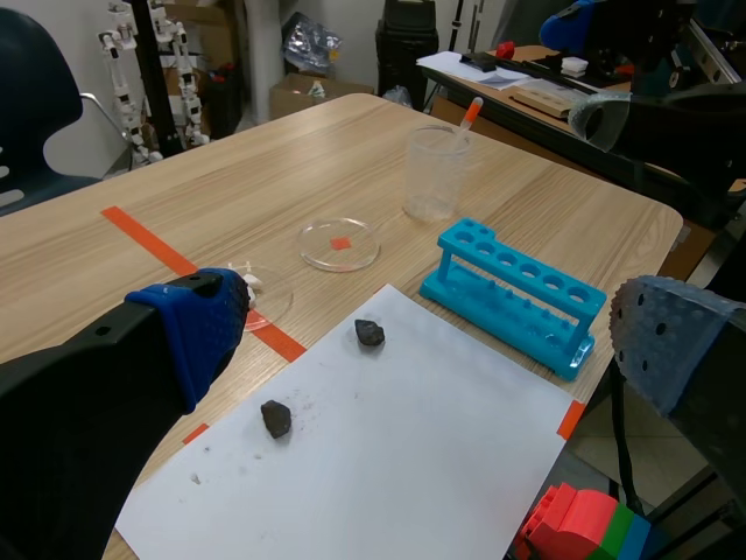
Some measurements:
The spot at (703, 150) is 0.23 m above the table.
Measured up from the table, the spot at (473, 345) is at 0.00 m.
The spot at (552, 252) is 0.00 m above the table.
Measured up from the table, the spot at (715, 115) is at 0.25 m.
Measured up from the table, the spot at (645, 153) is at 0.22 m.
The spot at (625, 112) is 0.24 m above the table.
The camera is 0.31 m above the table.
